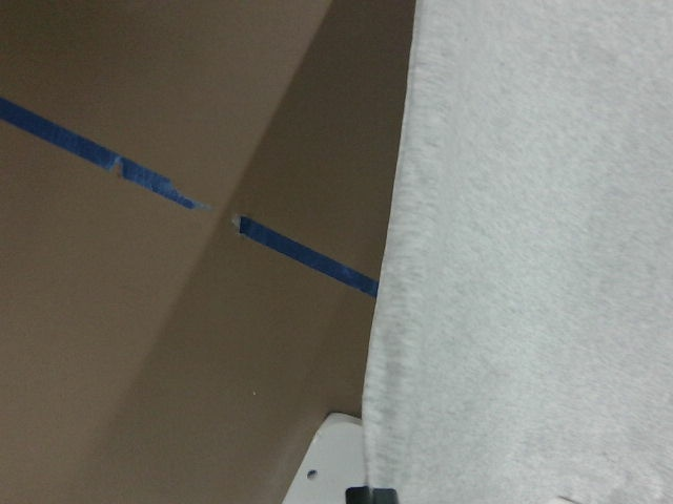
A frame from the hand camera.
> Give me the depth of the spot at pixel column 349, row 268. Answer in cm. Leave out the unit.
30.3
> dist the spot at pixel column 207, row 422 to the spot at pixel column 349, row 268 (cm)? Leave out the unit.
12.7
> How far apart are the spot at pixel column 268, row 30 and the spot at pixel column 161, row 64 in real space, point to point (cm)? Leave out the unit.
6.1
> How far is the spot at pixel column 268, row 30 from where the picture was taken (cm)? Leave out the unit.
27.1
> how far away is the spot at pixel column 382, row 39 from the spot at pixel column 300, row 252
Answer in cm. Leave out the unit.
13.4
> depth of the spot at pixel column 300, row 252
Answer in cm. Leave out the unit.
29.3
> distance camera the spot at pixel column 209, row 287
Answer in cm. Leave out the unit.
28.3
